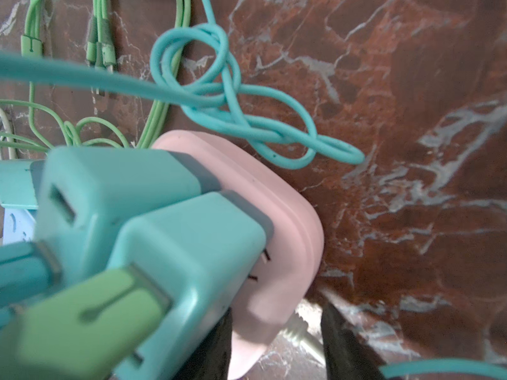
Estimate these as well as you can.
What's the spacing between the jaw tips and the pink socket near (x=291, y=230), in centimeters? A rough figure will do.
4 cm.
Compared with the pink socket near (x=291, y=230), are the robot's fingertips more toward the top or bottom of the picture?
Bottom.
